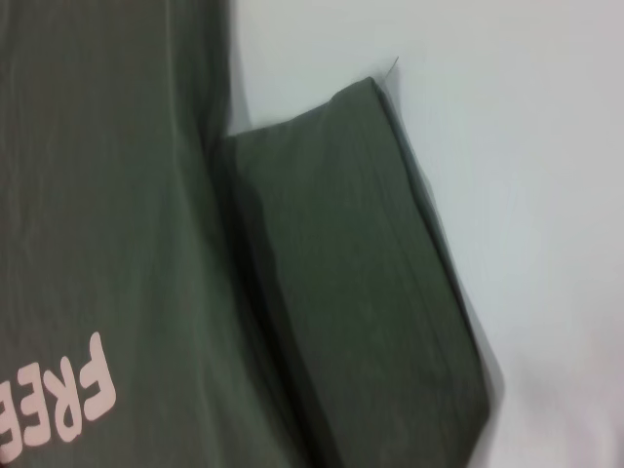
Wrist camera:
[INFO] viewer distance to the point at (214,393): 0.29 meters
[INFO] the point at (382,115) z distance from camera: 0.24 meters
[INFO] the point at (244,140) ↔ the point at (467,105) distance: 0.11 meters
